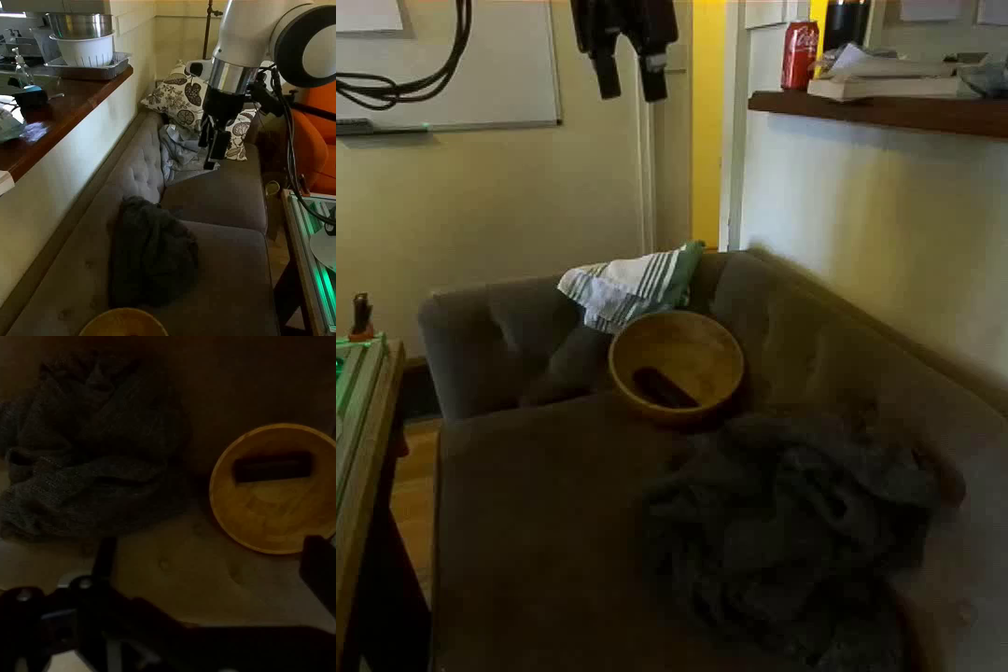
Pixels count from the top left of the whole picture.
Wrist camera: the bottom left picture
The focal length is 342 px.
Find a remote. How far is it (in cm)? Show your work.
Position in the image: (272, 468)
Edges: (233, 470), (312, 463)
Span in the image = √((312 − 233)² + (470 − 463)²) = 79 px
Actual span ≈ 16.8 cm
Depth = focal length × actual span / span in the image = 342 × 16.8 / 79 = 72.7 cm
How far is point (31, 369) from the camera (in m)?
0.67
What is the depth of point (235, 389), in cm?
71.4
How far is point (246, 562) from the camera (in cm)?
75.4
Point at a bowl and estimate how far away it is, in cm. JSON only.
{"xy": [275, 518], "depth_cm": 80.9}
